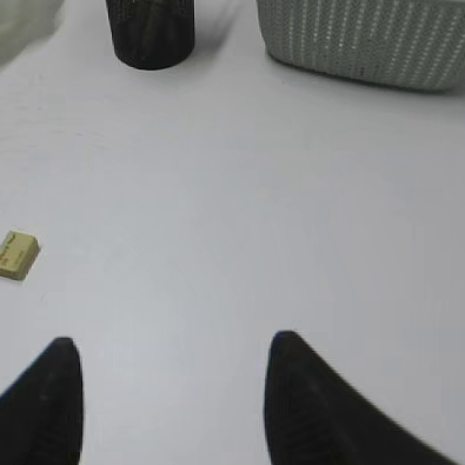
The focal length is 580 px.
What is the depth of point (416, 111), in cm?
47.3
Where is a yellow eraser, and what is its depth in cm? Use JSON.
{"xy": [18, 252], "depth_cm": 39.3}
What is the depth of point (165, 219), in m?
0.419
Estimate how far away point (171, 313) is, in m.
0.373
